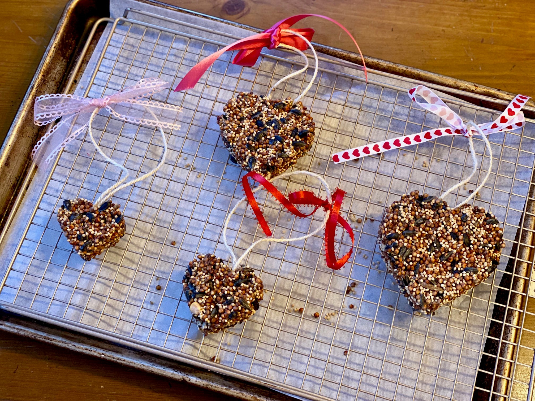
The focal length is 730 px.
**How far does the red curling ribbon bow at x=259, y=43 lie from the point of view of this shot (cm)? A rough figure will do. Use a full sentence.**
The estimated depth of the red curling ribbon bow at x=259, y=43 from the camera is 65cm.

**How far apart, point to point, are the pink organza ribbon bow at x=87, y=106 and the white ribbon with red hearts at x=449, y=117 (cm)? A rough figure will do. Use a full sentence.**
The pink organza ribbon bow at x=87, y=106 and the white ribbon with red hearts at x=449, y=117 are 32cm apart.

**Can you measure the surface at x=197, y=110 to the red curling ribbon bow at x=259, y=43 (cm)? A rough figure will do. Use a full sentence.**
The direct distance between the surface at x=197, y=110 and the red curling ribbon bow at x=259, y=43 works out to 8cm.

